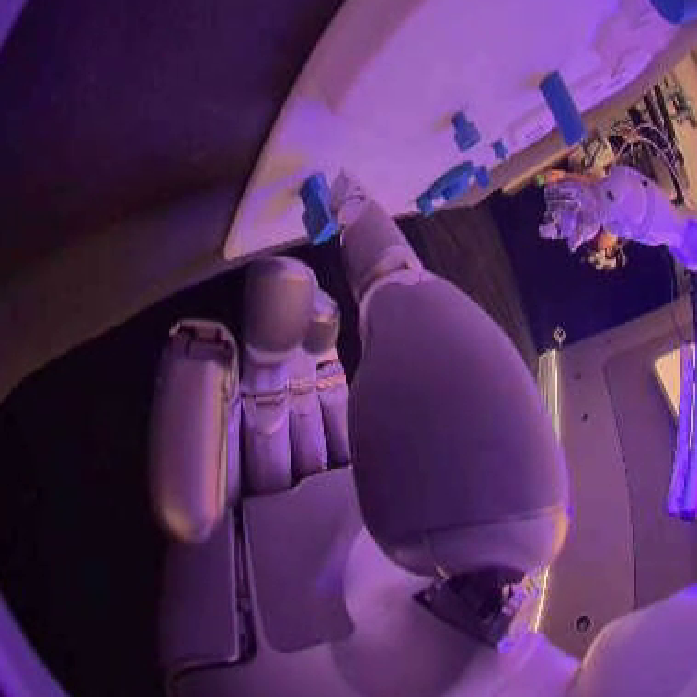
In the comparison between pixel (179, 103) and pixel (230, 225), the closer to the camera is pixel (179, 103).
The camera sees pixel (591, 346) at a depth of 189.8 cm.
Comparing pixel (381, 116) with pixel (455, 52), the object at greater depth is pixel (381, 116).
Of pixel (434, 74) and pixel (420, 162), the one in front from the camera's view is pixel (434, 74).
